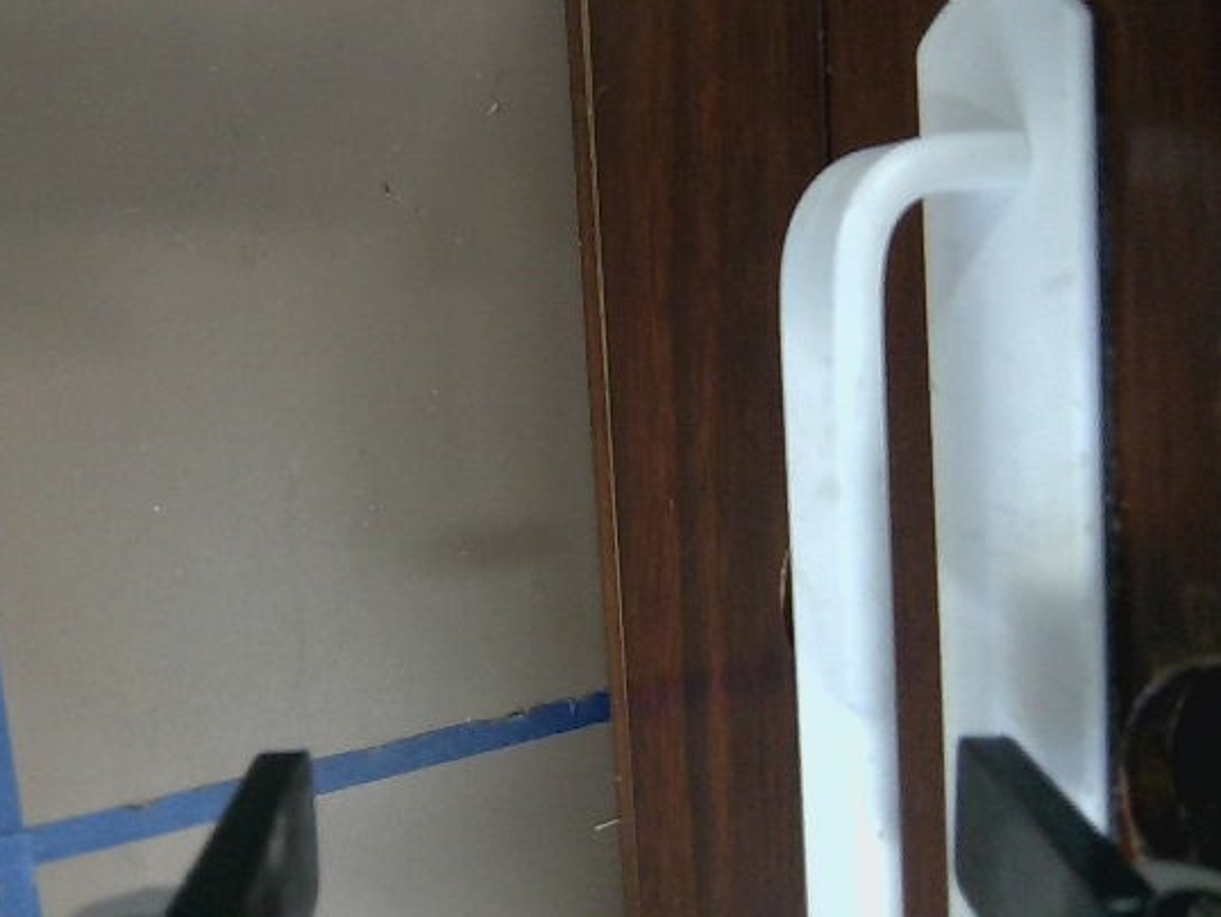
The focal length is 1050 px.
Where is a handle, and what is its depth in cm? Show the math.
Location: (999, 162)
Opposite edges: (788, 447), (1099, 442)
Size in the image = √((1099 − 788)² + (447 − 442)²) = 311 px
True size ≈ 3.9 cm
Distance = focal length × true size / size in the image = 1050 × 3.9 / 311 = 13.2 cm
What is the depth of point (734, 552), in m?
0.231
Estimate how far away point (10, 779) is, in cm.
25.2
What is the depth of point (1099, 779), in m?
0.136
